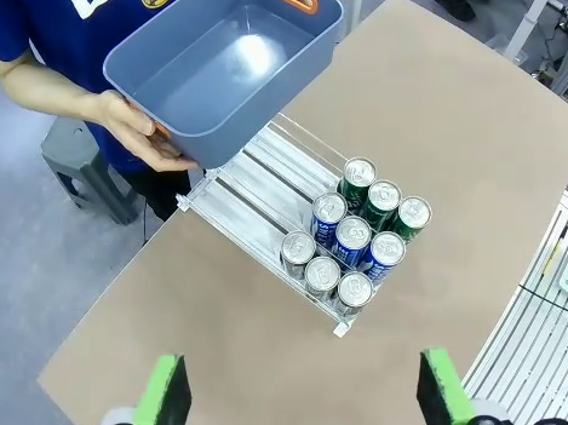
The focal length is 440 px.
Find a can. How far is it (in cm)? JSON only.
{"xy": [353, 235], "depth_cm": 62.7}
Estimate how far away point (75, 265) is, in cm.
164.4
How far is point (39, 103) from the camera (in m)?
0.524
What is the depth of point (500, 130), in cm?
86.3
